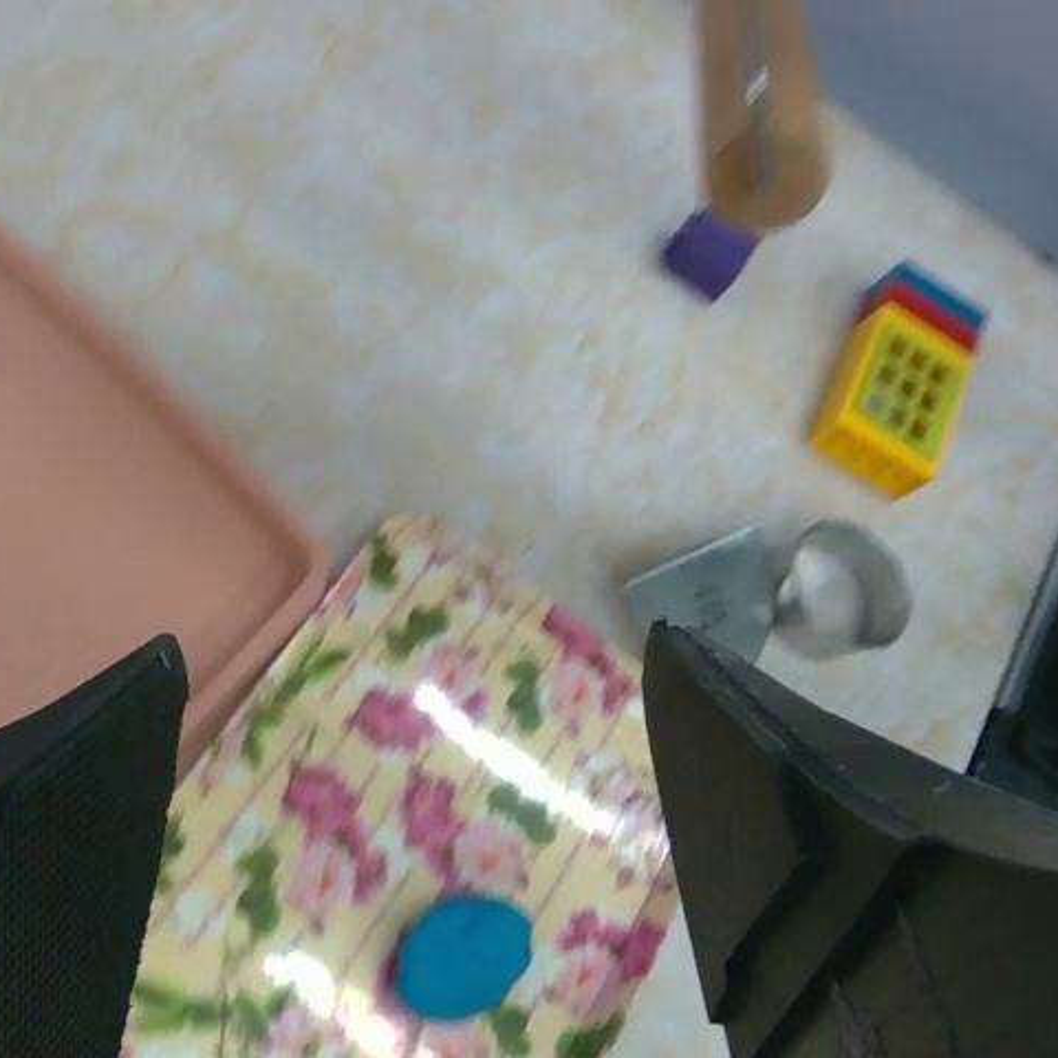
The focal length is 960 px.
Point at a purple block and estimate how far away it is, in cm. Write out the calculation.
Position in the image: (706, 252)
Edge pixels: (679, 230), (740, 274)
Span in pixels = sqrt((740 - 679)^2 + (274 - 230)^2) = 75 px
Physical span ≈ 4.4 cm
Distance from the camera = focal length * physical span / span in pixels = 960 * 4.4 / 75 = 56.3 cm
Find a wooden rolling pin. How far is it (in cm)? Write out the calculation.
Position in the image: (759, 78)
Edge pixels: (703, 117), (819, 113)
Span in pixels = sqrt((819 - 703)^2 + (117 - 113)^2) = 116 px
Physical span ≈ 2.8 cm
Distance from the camera = focal length * physical span / span in pixels = 960 * 2.8 / 116 = 23.2 cm
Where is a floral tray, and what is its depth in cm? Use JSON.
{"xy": [422, 770], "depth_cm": 43.7}
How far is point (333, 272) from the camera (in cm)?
51.9
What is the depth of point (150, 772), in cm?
12.7
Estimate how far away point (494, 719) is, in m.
0.453
